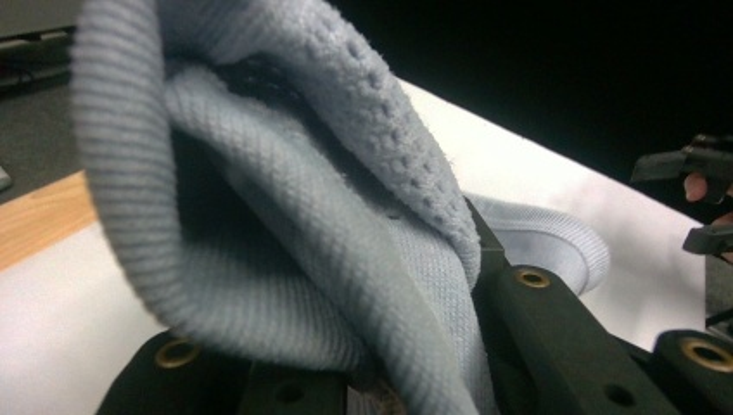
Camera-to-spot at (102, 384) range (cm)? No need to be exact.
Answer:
24 centimetres
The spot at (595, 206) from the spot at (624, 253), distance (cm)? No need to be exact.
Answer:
7 centimetres
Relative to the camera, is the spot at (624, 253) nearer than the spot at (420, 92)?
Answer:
yes
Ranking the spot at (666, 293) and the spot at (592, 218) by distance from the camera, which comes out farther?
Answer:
the spot at (592, 218)
